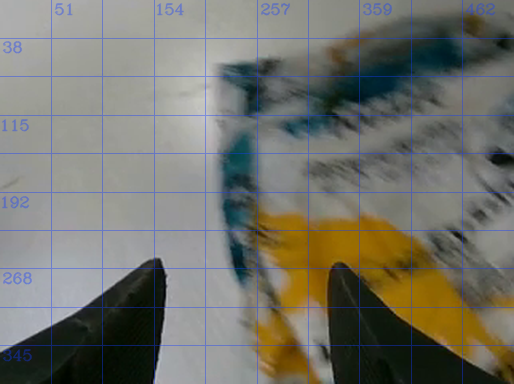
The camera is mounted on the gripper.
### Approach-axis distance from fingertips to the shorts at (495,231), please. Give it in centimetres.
10.9 centimeters

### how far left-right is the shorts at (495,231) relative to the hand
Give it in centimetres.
11.9 centimeters to the right

